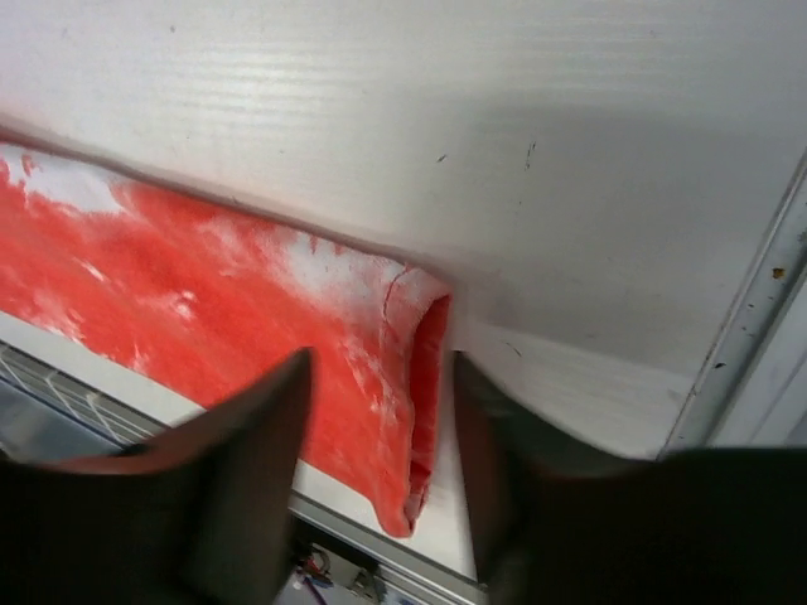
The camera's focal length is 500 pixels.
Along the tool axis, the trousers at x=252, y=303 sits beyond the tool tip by 44 millimetres.
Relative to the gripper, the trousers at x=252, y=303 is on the left.
